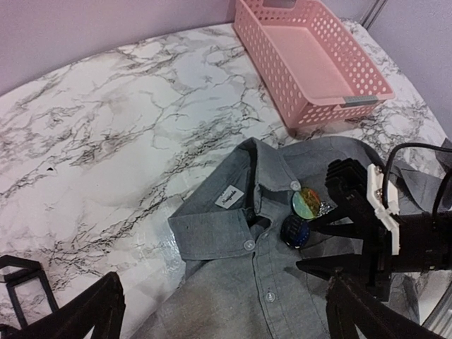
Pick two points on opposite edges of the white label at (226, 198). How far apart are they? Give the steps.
True size ≈ 3.2 cm
Edges: (220, 206), (237, 188)
Apparent size = √((237 - 220)² + (206 - 188)²) = 25 px
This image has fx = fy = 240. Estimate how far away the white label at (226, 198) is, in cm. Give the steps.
Distance = focal length × true size / apparent size = 240 × 3.2 / 25 = 30.7 cm
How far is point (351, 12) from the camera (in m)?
0.56
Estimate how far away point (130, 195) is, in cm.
28.7
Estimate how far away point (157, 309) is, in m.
0.19
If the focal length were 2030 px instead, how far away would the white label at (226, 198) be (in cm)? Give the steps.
Distance = focal length × true size / apparent size = 2030 × 3.2 / 25 = 259.8 cm
